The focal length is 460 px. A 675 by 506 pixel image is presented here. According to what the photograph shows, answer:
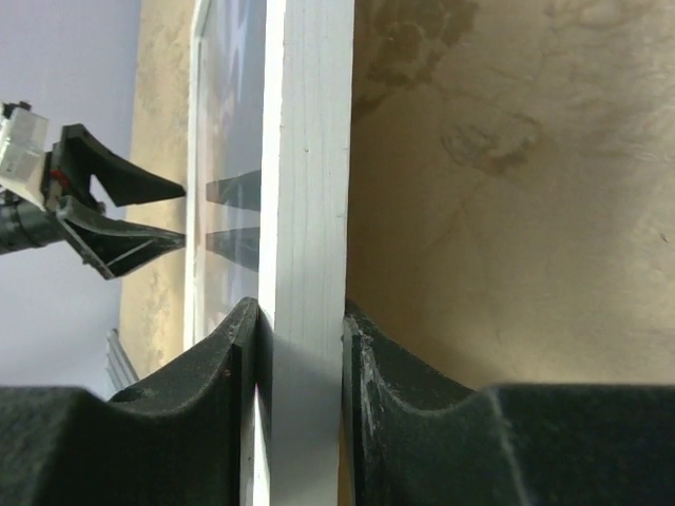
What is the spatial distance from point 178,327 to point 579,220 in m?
0.43

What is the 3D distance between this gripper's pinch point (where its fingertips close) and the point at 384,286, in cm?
10.1

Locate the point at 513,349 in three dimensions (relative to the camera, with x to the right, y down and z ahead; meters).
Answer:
(0.069, 0.038, 0.185)

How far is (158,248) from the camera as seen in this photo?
0.42 m

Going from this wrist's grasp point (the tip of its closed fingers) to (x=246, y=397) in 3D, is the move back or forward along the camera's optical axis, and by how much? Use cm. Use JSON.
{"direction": "back", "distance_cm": 4.5}

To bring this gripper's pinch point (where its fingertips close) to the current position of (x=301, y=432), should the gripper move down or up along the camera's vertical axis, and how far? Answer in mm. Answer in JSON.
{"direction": "down", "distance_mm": 27}

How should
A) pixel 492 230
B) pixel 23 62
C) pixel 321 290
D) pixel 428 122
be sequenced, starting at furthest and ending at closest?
pixel 23 62 > pixel 428 122 > pixel 492 230 > pixel 321 290

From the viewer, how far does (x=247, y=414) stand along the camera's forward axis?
10.7 centimetres

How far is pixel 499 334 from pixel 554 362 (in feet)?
0.08

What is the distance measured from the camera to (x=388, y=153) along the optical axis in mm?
241

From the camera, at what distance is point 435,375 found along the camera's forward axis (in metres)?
0.09

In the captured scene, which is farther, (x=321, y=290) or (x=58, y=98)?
(x=58, y=98)

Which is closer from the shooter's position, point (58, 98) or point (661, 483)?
point (661, 483)

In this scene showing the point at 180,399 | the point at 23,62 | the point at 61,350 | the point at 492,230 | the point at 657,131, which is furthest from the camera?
the point at 61,350

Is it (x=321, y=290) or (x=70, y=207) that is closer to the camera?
(x=321, y=290)

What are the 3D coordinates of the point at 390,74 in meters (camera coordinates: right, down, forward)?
(0.027, -0.093, 0.241)

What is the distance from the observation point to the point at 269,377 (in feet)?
0.37

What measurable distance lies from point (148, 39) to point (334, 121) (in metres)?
0.60

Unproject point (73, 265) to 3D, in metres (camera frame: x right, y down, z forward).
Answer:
(-0.429, 0.019, 0.711)

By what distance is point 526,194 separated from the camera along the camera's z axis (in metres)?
0.18

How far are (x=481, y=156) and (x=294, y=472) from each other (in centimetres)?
14.6

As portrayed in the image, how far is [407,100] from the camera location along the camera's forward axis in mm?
231

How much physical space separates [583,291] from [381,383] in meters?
0.12

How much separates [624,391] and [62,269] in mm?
815

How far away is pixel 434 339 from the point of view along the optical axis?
216 mm

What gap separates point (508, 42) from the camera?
18.9 cm

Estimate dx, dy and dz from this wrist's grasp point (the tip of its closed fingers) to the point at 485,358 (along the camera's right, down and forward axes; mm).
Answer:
(74, 26, 46)
